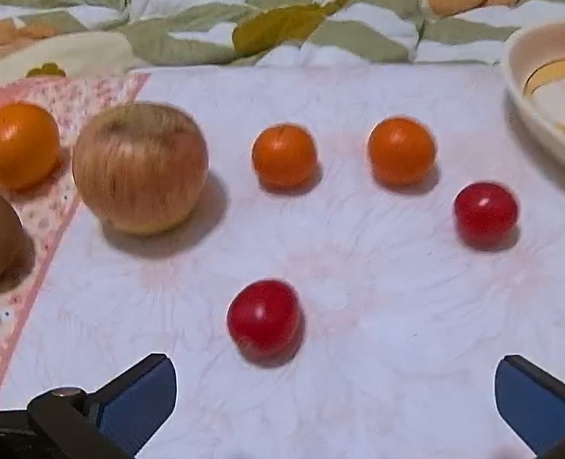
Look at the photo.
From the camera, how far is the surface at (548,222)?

26.0 centimeters, roughly.

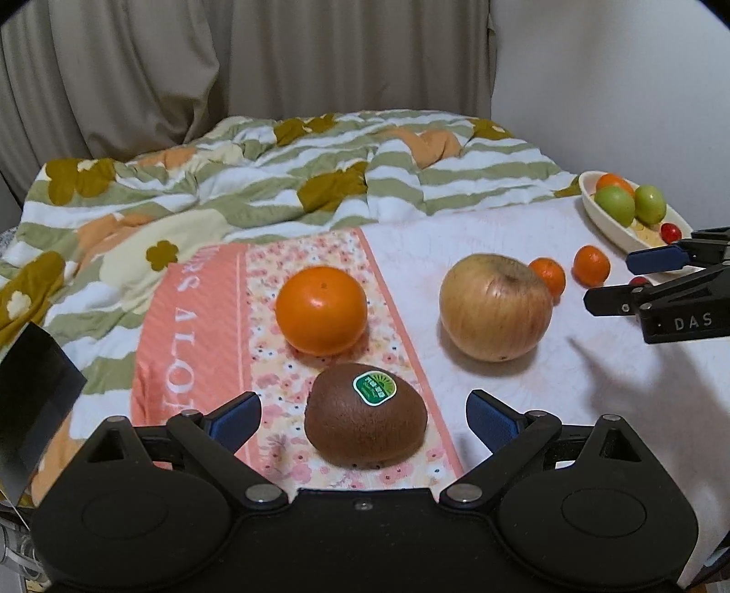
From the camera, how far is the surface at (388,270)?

27.6 centimeters, roughly.

